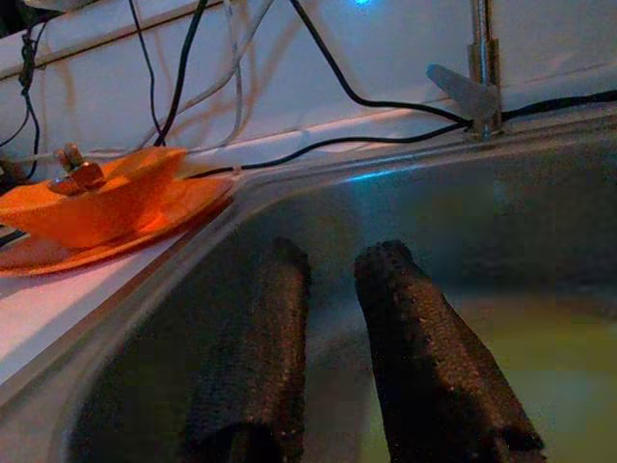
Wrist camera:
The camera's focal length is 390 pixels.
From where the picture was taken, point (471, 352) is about 6.2 cm away.
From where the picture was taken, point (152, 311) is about 23.5 cm away.
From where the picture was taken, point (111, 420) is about 17.5 cm away.
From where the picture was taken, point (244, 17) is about 42.9 cm away.
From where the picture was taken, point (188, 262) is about 28.6 cm away.
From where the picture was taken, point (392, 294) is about 7.6 cm away.
